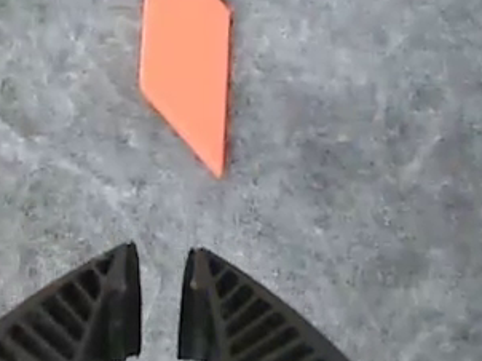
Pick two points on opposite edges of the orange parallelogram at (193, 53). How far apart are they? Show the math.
True size ≈ 2.6 cm
Opposite edges: (139, 51), (230, 55)
Apparent size = √((230 - 139)² + (55 - 51)²) = 91 px
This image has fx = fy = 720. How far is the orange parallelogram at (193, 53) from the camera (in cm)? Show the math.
Depth = focal length · true size / apparent size = 720 · 2.6 / 91 = 20.6 cm
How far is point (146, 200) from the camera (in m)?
0.21
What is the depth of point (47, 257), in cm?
20.8
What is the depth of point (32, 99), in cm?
21.4
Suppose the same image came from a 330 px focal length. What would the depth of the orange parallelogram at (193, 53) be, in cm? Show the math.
Depth = focal length · true size / apparent size = 330 · 2.6 / 91 = 9.4 cm
